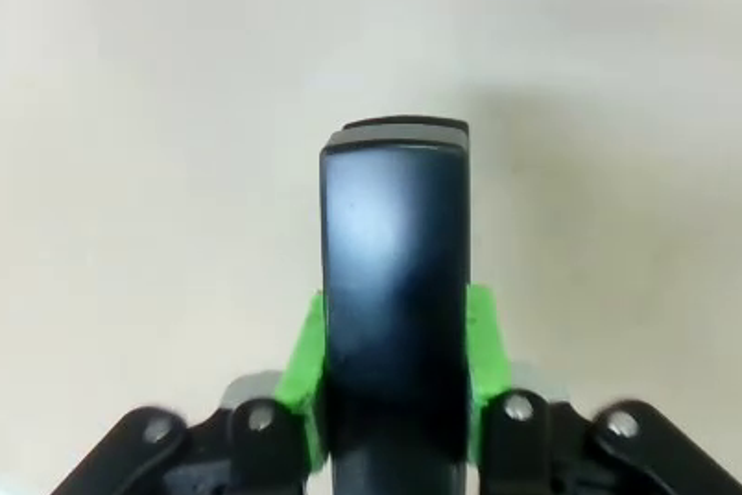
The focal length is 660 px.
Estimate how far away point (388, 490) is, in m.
0.125
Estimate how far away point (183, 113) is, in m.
0.294
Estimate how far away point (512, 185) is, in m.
0.256
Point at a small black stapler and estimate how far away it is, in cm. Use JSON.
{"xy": [395, 259], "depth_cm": 12.2}
